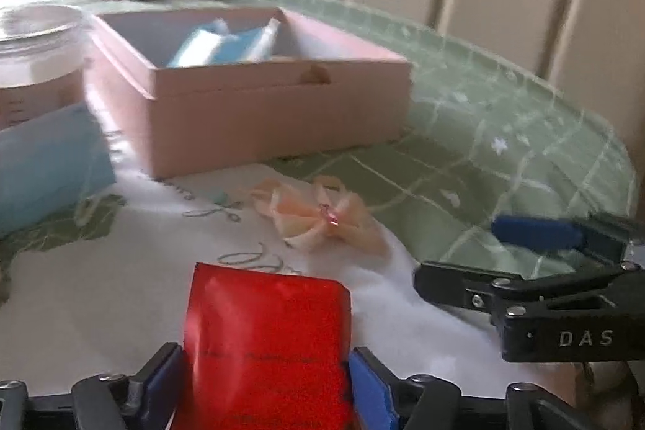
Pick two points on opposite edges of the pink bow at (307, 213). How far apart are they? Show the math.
Actual size ≈ 5.9 cm
Opposite edges: (258, 212), (371, 215)
Size in the image = √((371 − 258)² + (215 − 212)²) = 113 px
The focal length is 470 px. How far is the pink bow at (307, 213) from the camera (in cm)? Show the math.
Distance = focal length × actual size ÷ size in the image = 470 × 5.9 ÷ 113 = 24.5 cm
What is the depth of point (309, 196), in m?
0.246
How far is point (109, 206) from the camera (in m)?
0.228
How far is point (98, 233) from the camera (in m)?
0.210
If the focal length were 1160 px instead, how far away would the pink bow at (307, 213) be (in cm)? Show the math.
Distance = focal length × actual size ÷ size in the image = 1160 × 5.9 ÷ 113 = 60.6 cm
